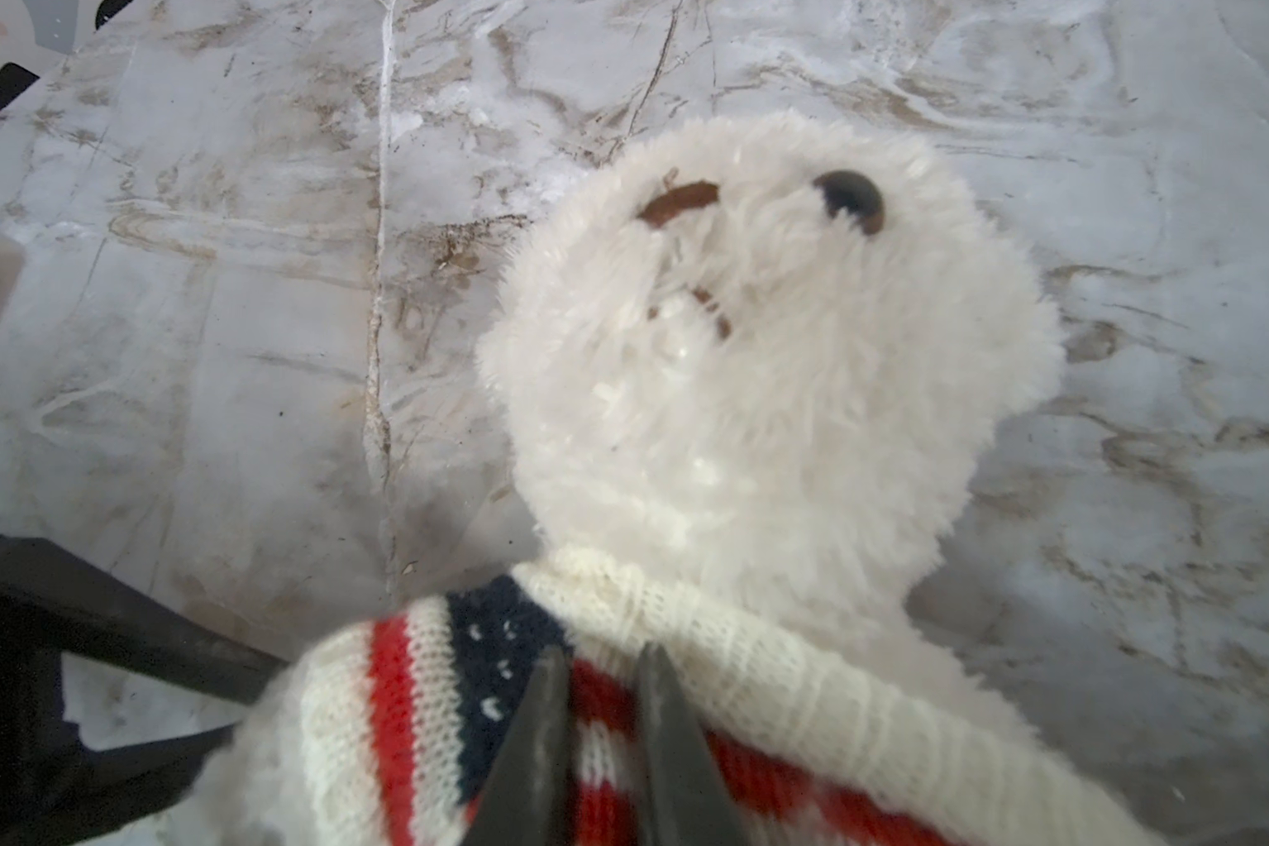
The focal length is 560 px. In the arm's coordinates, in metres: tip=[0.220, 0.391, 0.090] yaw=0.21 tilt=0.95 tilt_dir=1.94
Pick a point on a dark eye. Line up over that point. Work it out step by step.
Dark eye: at (851, 193)
Spot straight below the gripper: (597, 676)
Offset right in the image ~ 0.056 m
Offset up in the image ~ 0.084 m
Image right, in the arm's axes = (cos(yaw), sin(yaw)) = (cos(0.21), sin(0.21)) = (0.978, 0.208)
Image up, in the arm's axes = (-sin(yaw), cos(yaw)) = (-0.208, 0.978)
Move = offset right * image right + offset up * image up = 0.056 * (0.978, 0.208) + 0.084 * (-0.208, 0.978) = (0.037, 0.094) m
New position = tip + move = (0.220, 0.391) + (0.037, 0.094) = (0.257, 0.485) m
Length of the move = sqrt(0.037**2 + 0.094**2) = 0.101 m
Lined up to begin with (within 0.02 m)? 0.101 >= 0.02, so no
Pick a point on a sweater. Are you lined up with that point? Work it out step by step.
Sweater: at (856, 772)
Spot straight below the gripper: (597, 676)
Offset right in the image ~ 0.038 m
Offset up in the image ~ -0.011 m
Image right, in the arm's axes = (cos(yaw), sin(yaw)) = (cos(0.21), sin(0.21)) = (0.978, 0.208)
Image up, in the arm's axes = (-sin(yaw), cos(yaw)) = (-0.208, 0.978)
Move = offset right * image right + offset up * image up = 0.038 * (0.978, 0.208) + (-0.011) * (-0.208, 0.978) = (0.039, -0.003) m
New position = tip + move = (0.220, 0.391) + (0.039, -0.003) = (0.259, 0.388) m
Length of the move = sqrt(0.039**2 + (-0.003)**2) = 0.039 m
Lined up (within 0.02 m)? 0.039 >= 0.02, so no
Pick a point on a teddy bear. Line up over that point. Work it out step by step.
Teddy bear: at (774, 332)
Spot straight below the gripper: (597, 676)
Offset right in the image ~ 0.036 m
Offset up in the image ~ 0.055 m
Image right, in the arm's axes = (cos(yaw), sin(yaw)) = (cos(0.21), sin(0.21)) = (0.978, 0.208)
Image up, in the arm's axes = (-sin(yaw), cos(yaw)) = (-0.208, 0.978)
Move = offset right * image right + offset up * image up = 0.036 * (0.978, 0.208) + 0.055 * (-0.208, 0.978) = (0.024, 0.061) m
New position = tip + move = (0.220, 0.391) + (0.024, 0.061) = (0.244, 0.452) m
Length of the move = sqrt(0.024**2 + 0.061**2) = 0.066 m
Lined up to begin with (within 0.02 m)? 0.066 >= 0.02, so no
